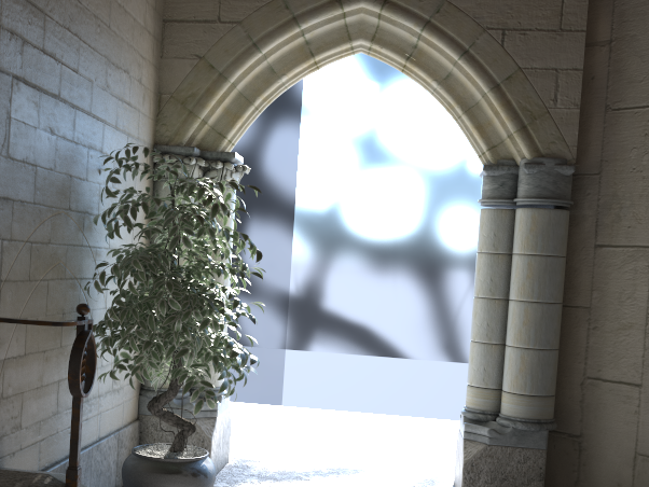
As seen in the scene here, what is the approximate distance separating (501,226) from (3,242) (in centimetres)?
269

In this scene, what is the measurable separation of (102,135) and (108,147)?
3.6 inches

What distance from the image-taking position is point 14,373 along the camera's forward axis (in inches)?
128

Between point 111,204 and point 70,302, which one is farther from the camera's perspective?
point 111,204

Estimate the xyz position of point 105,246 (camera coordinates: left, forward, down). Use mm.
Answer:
(977, 4216, 11)

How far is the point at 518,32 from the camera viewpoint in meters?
4.85

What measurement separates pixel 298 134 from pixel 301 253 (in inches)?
33.2

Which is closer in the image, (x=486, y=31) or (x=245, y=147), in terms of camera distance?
(x=486, y=31)

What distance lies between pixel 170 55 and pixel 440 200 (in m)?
2.45

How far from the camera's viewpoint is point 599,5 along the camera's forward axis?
503 centimetres

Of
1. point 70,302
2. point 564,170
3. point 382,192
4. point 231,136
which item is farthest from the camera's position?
point 382,192

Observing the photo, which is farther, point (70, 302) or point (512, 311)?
point (512, 311)

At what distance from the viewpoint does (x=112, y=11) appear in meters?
4.16

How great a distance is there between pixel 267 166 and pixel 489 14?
7.79 feet

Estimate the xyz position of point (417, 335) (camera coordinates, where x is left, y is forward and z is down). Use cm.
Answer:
(-65, 669, 65)

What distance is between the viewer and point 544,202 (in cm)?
478

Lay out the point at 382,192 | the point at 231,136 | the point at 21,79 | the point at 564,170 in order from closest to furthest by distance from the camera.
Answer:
the point at 21,79 < the point at 564,170 < the point at 231,136 < the point at 382,192

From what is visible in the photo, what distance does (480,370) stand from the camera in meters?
4.96

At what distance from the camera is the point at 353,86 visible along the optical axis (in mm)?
6789

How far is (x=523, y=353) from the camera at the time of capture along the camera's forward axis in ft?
15.7

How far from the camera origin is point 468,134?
5060 millimetres

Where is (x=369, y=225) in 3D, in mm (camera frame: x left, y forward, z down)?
(-311, 6746, -122)

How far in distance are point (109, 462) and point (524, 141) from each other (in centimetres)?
255
